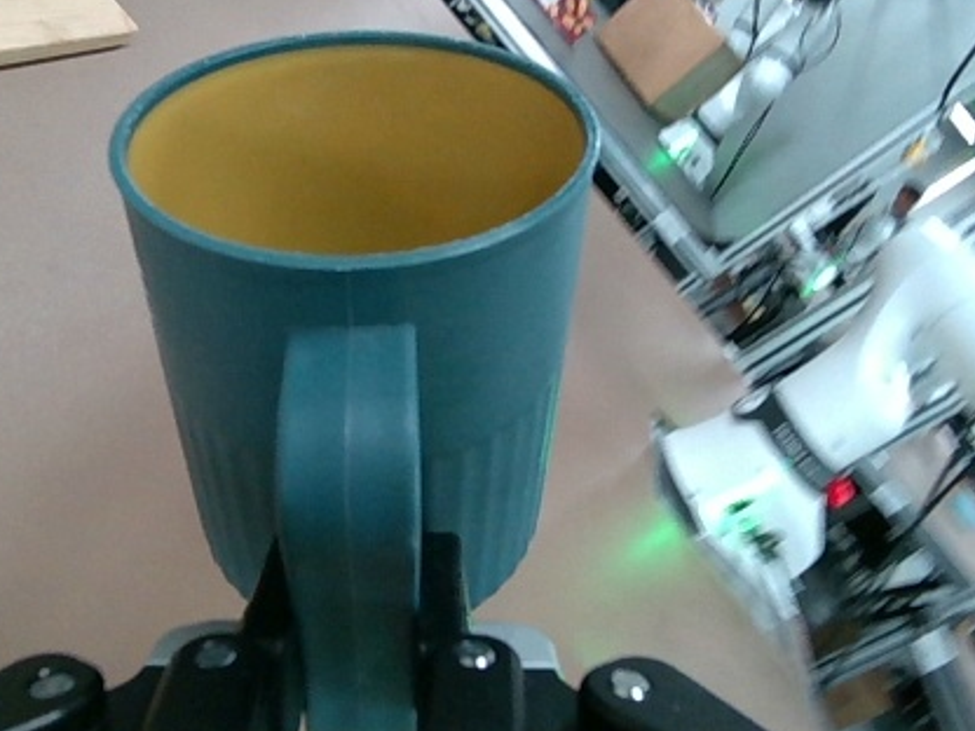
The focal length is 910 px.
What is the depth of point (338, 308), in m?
0.122
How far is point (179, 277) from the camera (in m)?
0.128
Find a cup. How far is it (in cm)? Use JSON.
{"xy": [355, 207], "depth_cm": 19.2}
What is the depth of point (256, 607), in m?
0.133
